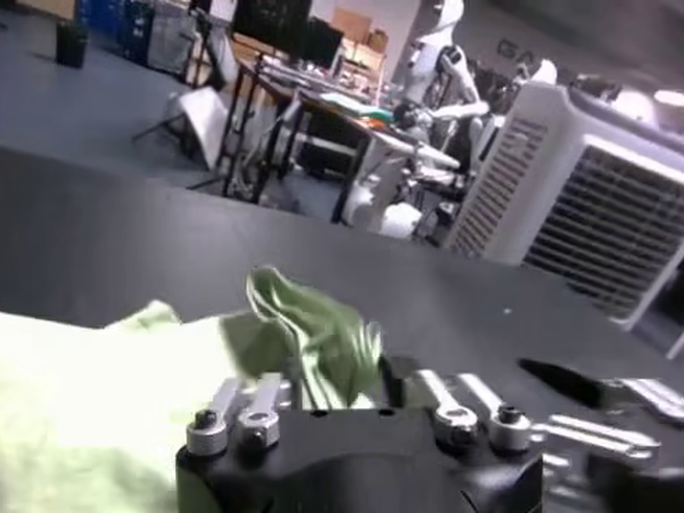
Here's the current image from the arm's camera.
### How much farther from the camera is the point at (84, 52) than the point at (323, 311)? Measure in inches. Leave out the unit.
162.1

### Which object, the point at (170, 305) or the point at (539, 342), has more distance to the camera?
point at (539, 342)

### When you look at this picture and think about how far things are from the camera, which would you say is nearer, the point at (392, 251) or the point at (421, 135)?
point at (392, 251)

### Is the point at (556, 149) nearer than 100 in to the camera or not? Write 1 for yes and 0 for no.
1

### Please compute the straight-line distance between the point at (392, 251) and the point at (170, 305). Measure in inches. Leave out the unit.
14.3

